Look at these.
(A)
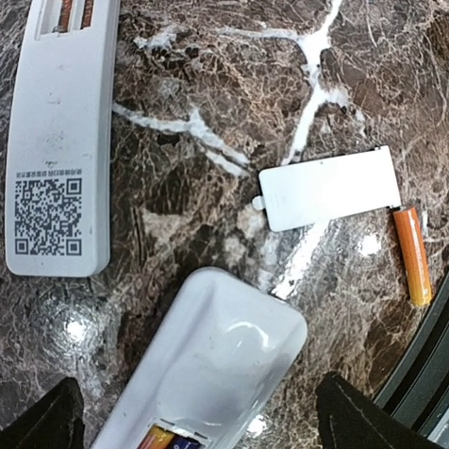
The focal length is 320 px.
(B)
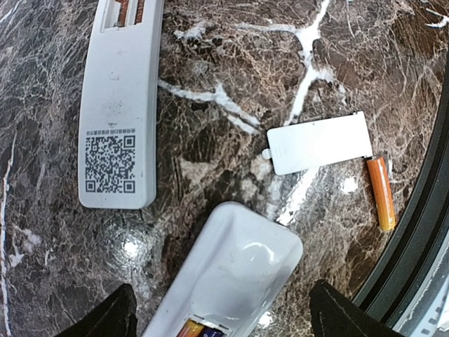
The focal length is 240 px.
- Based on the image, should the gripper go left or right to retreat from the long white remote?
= right
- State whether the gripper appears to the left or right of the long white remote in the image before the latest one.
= right
